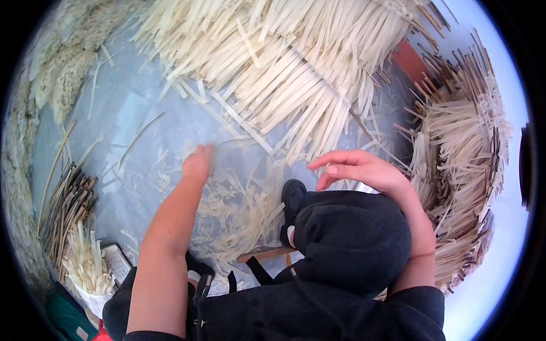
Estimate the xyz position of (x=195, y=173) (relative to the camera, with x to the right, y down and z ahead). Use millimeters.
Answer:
(-180, 16, 414)

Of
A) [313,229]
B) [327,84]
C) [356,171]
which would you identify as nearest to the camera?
[356,171]

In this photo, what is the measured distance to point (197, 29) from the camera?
1.299 feet

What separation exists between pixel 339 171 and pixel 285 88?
0.382 metres

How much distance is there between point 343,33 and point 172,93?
646 mm

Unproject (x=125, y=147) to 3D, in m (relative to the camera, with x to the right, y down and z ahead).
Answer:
(-0.504, -0.071, 0.465)

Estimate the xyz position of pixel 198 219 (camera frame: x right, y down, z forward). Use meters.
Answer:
(-0.237, 0.180, 0.555)

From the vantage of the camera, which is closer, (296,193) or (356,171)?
(356,171)

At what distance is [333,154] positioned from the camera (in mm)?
268

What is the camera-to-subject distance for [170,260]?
218 millimetres

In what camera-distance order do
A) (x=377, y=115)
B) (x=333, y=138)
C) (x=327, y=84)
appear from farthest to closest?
(x=377, y=115) > (x=333, y=138) > (x=327, y=84)

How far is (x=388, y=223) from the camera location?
180 millimetres

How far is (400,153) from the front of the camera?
0.731 m

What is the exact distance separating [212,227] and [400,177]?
0.569m

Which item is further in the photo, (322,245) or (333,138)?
(333,138)

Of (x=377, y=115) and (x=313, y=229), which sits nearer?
(x=313, y=229)

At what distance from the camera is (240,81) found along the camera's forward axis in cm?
50.6

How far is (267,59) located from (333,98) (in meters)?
0.260

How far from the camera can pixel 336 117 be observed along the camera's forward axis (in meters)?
0.561

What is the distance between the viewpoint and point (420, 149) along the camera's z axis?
1.761 ft

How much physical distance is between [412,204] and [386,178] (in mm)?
73

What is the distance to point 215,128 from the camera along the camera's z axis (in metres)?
0.539

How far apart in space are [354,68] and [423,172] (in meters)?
0.542
